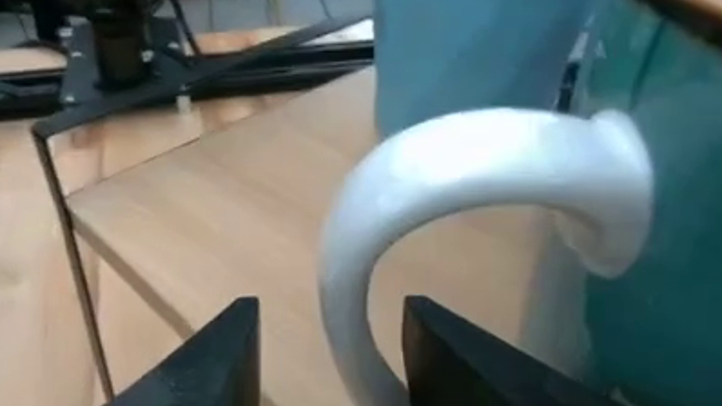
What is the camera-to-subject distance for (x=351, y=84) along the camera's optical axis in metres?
0.309

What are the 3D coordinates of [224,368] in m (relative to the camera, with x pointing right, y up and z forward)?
(-0.017, -0.021, 0.072)

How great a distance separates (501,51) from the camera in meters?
0.218

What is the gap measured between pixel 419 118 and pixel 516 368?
177mm

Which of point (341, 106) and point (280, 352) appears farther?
point (341, 106)

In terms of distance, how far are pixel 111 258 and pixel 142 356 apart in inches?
6.15

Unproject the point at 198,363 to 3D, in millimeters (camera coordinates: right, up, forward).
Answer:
(-21, -21, 74)

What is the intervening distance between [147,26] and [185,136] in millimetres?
136

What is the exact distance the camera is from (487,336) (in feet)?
0.294

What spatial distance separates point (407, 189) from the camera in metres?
0.086

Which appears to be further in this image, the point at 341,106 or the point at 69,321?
the point at 69,321

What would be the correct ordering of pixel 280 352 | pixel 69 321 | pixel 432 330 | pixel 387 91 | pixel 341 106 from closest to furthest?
1. pixel 432 330
2. pixel 280 352
3. pixel 387 91
4. pixel 341 106
5. pixel 69 321

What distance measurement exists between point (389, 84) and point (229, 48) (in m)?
0.469

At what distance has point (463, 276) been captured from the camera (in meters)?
0.202

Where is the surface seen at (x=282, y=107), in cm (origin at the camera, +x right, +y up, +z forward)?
(-3.9, 4.6, 28.5)

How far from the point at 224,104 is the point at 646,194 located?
0.540 m

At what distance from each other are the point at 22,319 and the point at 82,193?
0.184 metres

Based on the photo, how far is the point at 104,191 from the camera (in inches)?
8.72

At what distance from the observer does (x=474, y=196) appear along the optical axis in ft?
0.287

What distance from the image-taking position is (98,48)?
543 mm

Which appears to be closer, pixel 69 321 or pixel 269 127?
pixel 269 127

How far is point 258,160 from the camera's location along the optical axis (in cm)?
24.8

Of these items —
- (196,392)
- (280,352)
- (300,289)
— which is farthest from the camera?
(300,289)
